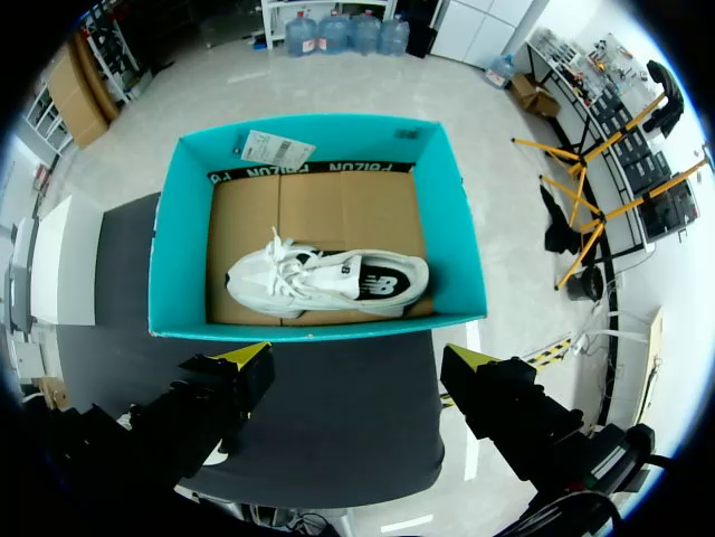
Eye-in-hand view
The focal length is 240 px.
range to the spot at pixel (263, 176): 40.0 centimeters
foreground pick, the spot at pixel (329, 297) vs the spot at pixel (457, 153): the spot at pixel (329, 297)
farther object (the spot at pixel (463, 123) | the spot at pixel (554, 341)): the spot at pixel (463, 123)
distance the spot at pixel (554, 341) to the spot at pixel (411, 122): 181.9 centimeters
